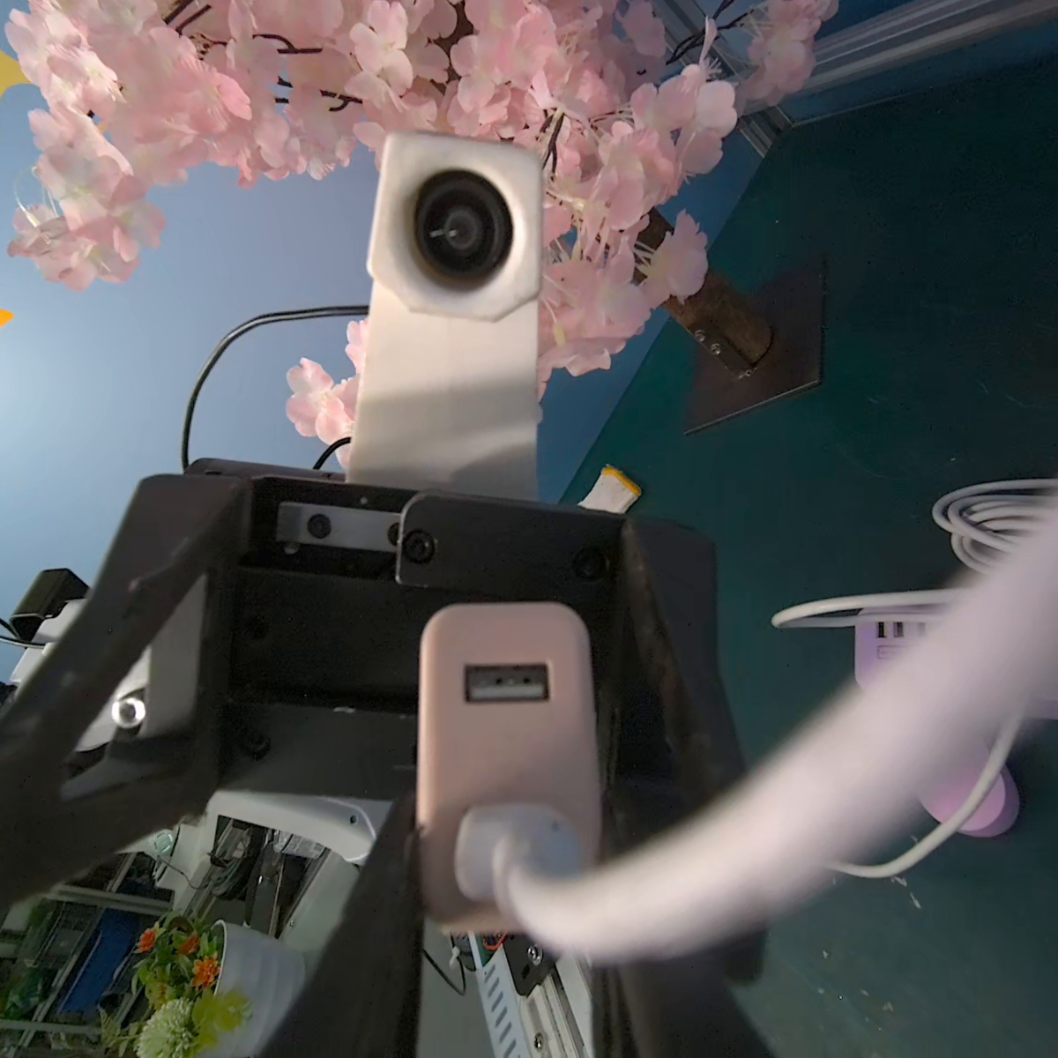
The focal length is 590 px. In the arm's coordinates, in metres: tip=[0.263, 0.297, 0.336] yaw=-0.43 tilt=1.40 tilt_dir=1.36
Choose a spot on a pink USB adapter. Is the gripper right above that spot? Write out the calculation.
Pink USB adapter: at (507, 697)
Going straight down, the gripper lands at: (502, 833)
Gap right in the picture: about 0.015 m
Gap up in the picture: about 0.010 m
Picture right, in the arm's axes = (cos(yaw), sin(yaw)) = (cos(-0.43), sin(-0.43)) = (0.909, -0.417)
Picture up, in the arm's axes = (-sin(yaw), cos(yaw)) = (0.417, 0.909)
Move = gap right * picture right + gap up * picture up = 0.015 * (0.909, -0.417) + 0.010 * (0.417, 0.909) = (0.018, 0.003) m
New position = tip + move = (0.263, 0.297) + (0.018, 0.003) = (0.281, 0.300) m
Length of the move = sqrt(0.018^2 + 0.003^2) = 0.018 m
Lined up (within 0.02 m)? 0.018 < 0.02, so yes
